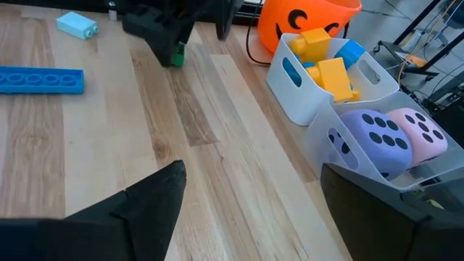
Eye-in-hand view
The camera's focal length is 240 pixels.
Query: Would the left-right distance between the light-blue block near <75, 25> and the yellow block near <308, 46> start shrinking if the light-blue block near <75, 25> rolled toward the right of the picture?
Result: Yes.
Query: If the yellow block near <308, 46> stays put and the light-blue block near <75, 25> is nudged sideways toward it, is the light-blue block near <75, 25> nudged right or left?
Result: Right.
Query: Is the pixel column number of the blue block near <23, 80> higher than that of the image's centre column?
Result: No.
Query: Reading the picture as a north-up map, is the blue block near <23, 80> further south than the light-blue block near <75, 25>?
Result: Yes.
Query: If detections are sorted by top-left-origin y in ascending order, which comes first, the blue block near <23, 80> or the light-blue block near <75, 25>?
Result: The light-blue block.
